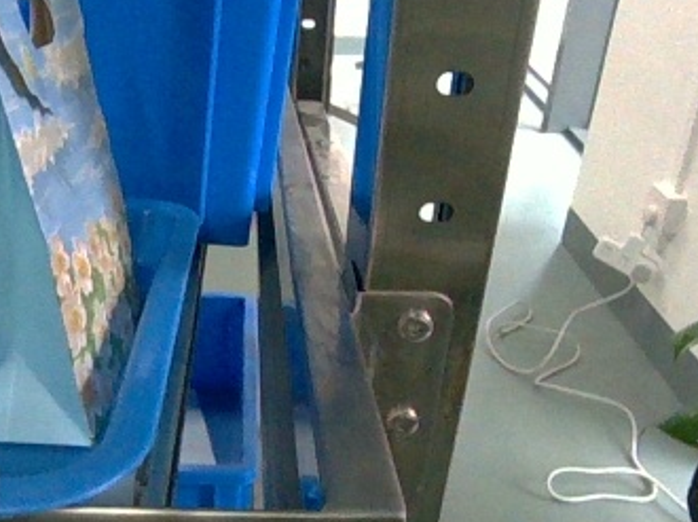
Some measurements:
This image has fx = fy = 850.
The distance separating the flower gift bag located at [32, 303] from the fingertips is one hundred eighty-five millimetres.
